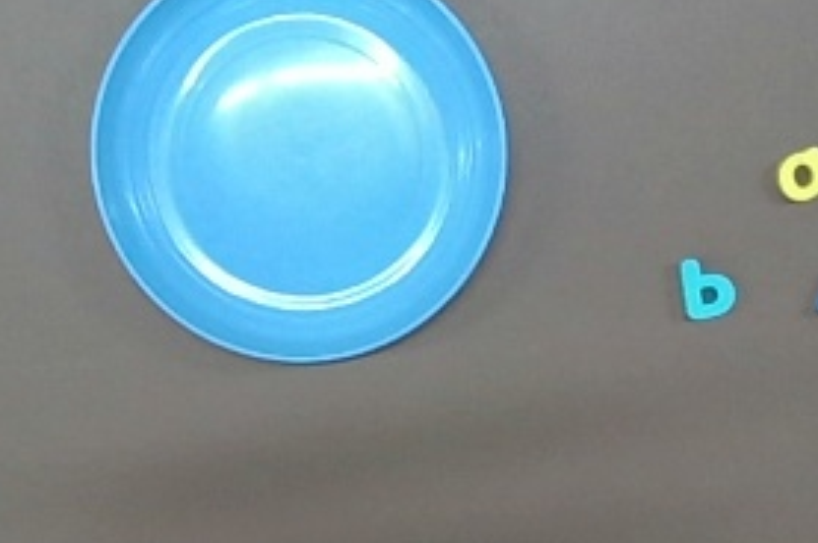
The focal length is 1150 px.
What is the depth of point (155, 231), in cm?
55.9
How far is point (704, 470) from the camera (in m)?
0.596
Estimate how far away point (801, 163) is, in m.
0.572
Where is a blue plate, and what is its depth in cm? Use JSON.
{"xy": [296, 137], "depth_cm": 56.2}
